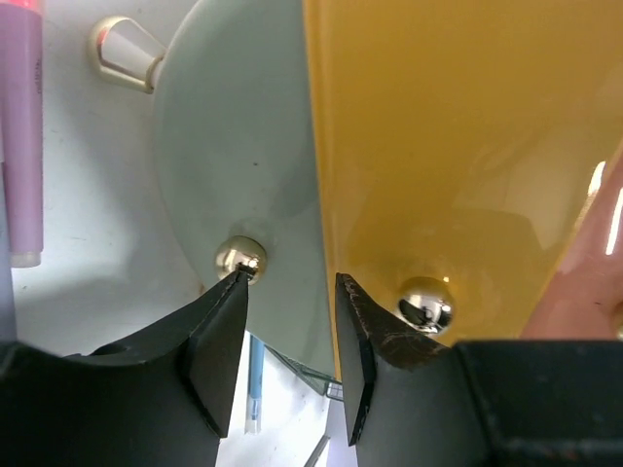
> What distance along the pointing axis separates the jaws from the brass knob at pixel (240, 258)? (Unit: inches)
0.5 inches
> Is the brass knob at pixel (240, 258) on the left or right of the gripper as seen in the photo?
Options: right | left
left
